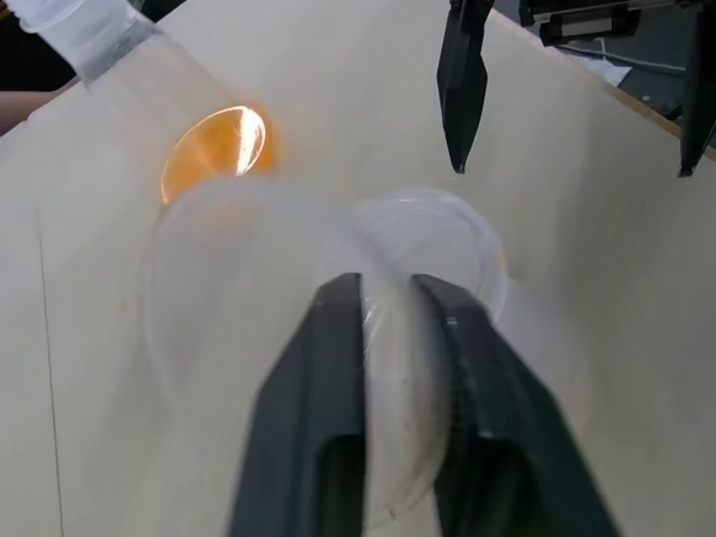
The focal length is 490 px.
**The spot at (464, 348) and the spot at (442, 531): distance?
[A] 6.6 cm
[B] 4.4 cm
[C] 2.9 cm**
[C] 2.9 cm

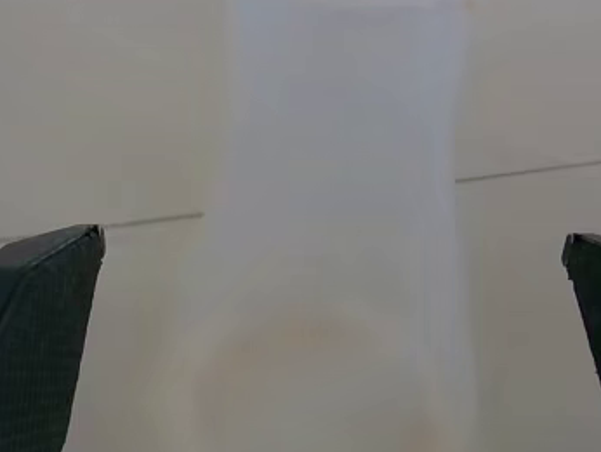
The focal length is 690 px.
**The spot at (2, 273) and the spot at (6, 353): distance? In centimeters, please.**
1.0 cm

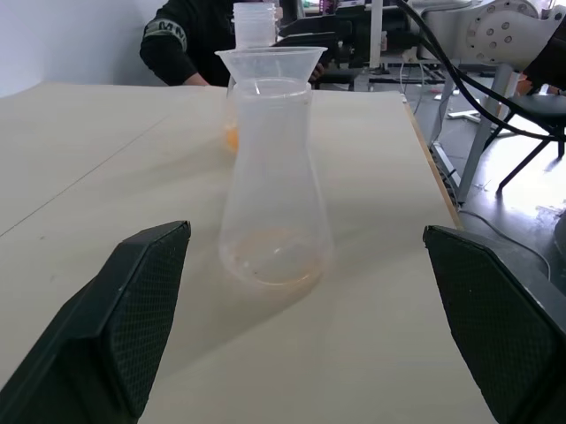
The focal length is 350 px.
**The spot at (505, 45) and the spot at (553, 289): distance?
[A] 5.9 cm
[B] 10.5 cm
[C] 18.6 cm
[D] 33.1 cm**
[D] 33.1 cm

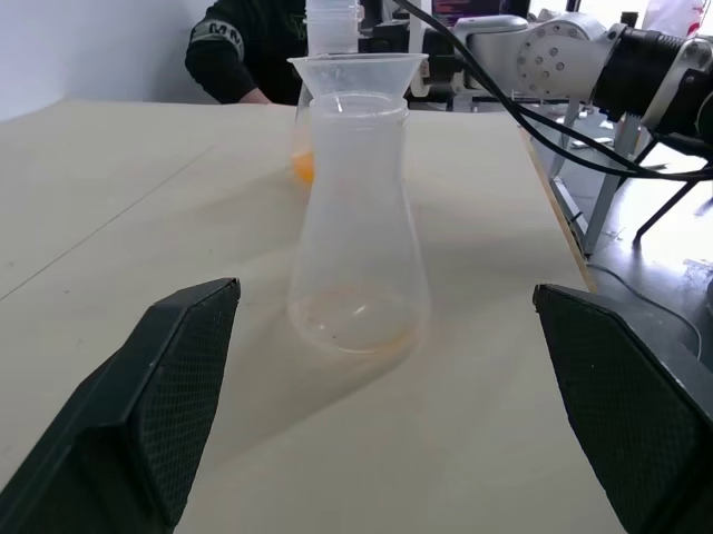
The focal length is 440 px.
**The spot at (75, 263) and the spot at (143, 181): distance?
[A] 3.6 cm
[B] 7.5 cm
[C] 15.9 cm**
[C] 15.9 cm

